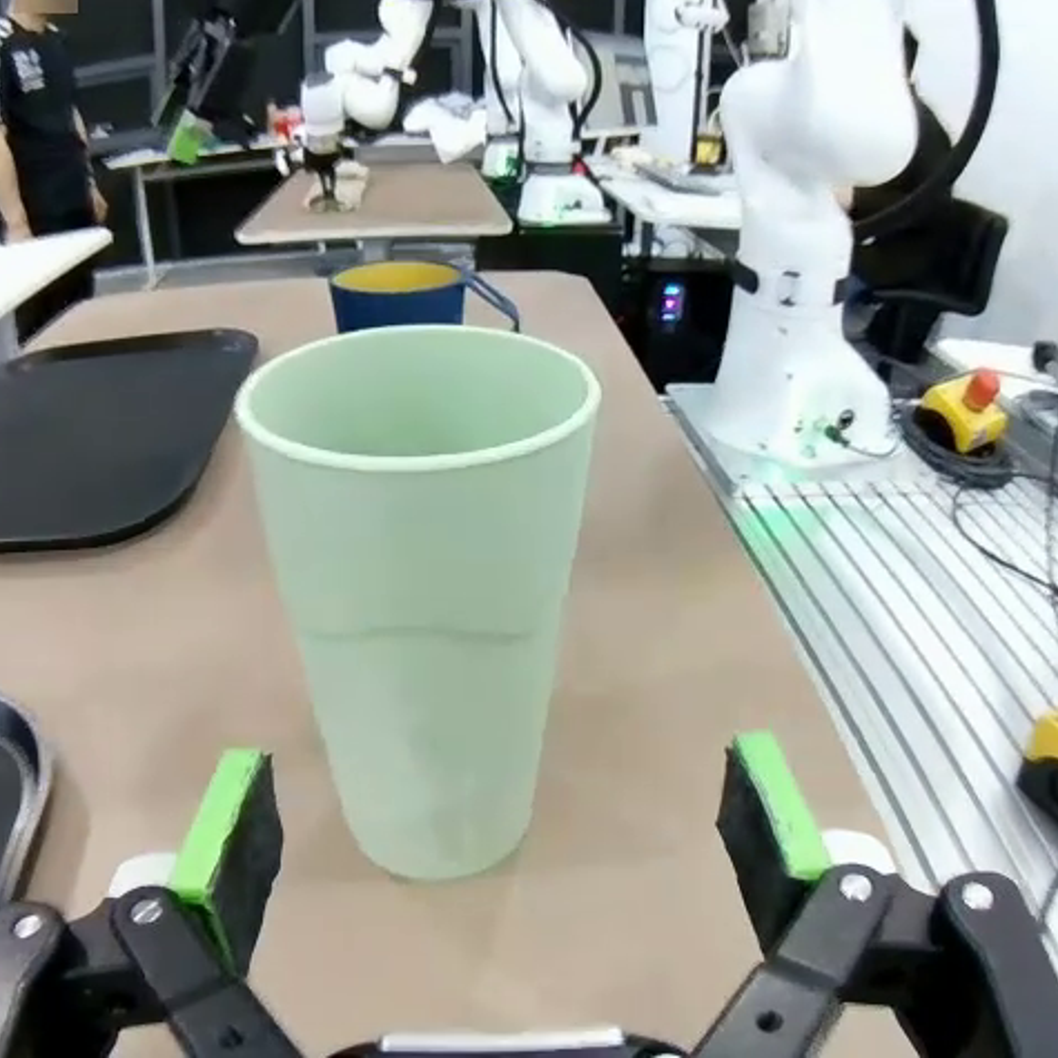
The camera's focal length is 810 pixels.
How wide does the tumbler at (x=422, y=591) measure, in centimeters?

Best guess: 7 cm.

